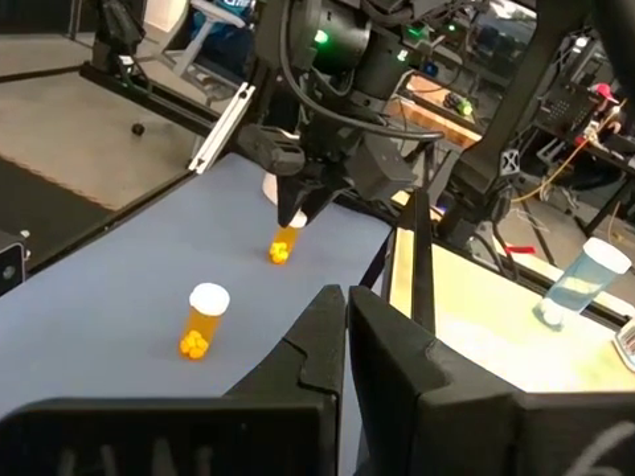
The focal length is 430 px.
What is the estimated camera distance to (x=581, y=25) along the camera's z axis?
461 millimetres

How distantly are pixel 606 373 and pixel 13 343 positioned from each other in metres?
0.38

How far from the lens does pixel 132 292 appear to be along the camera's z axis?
0.36 m

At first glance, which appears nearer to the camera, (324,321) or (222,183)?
(324,321)

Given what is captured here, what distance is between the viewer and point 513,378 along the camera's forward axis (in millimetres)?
225

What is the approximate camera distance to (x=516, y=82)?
0.53 meters

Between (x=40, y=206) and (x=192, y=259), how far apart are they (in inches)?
59.89

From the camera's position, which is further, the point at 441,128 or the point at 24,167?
the point at 24,167

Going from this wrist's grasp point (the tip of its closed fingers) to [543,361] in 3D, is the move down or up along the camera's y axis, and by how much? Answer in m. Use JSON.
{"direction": "down", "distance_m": 0.053}

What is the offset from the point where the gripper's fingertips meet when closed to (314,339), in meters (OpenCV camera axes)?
(-0.009, -0.001, -0.035)

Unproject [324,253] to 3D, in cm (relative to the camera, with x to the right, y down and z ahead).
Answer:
(0.9, 1.8, 53.0)

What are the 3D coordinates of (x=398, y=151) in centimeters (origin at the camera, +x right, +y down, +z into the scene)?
(7.4, -8.0, 39.5)

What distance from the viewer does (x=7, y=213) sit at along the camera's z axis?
152.3 centimetres

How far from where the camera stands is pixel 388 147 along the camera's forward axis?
0.39 meters

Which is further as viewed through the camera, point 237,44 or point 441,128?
point 237,44

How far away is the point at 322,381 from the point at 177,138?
267.4 centimetres

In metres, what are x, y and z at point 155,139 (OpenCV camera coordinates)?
(-0.915, -0.557, 2.405)

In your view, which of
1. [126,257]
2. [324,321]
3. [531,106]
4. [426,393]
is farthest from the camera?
[531,106]

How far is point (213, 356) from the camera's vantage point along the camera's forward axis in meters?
0.34

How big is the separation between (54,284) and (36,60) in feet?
9.88

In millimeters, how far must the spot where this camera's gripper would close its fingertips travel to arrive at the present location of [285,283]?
347

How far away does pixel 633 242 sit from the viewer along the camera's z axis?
13.385ft

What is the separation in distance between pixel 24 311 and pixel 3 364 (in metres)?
0.04

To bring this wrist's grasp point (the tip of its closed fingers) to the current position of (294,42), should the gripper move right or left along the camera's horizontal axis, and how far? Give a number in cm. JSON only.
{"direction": "left", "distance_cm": 2.5}

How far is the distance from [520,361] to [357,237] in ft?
1.20

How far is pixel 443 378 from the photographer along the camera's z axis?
6.3 centimetres

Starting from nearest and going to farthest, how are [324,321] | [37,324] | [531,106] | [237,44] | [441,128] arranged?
1. [324,321]
2. [37,324]
3. [531,106]
4. [441,128]
5. [237,44]
